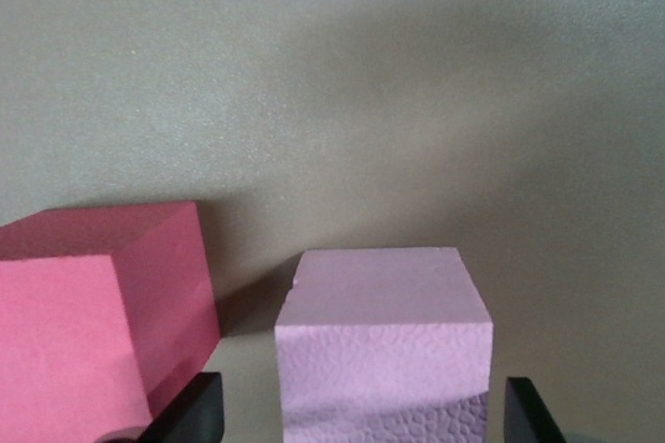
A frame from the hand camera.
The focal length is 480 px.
[request] Gripper needs to face the pink block located at <385, 369>. What's the shift across and up/down? Use m.
[reply] 0.008 m right; 0.023 m up.
[request] Check the distance from my fingertips to the red block located at <94, 326>. Use m.
[reply] 0.086 m.
[request] Tell me the distance from the camera to the pink block located at <385, 369>. Use m.
[reply] 0.136 m.
